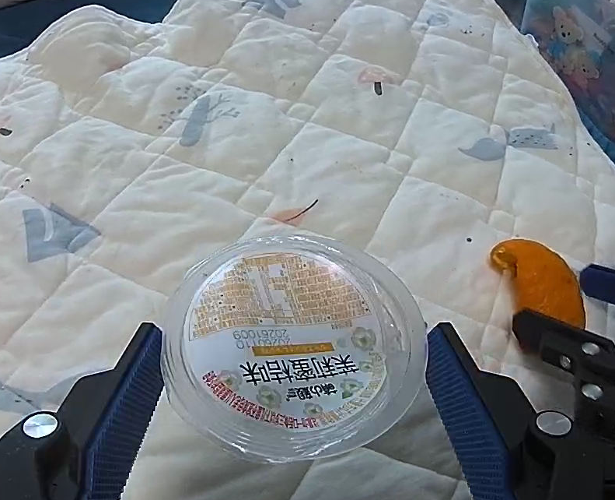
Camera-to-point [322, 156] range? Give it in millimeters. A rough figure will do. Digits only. 279
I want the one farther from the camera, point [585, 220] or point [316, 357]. point [585, 220]
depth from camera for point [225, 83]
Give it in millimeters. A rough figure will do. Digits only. 310
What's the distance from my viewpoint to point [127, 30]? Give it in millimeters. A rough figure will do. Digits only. 334
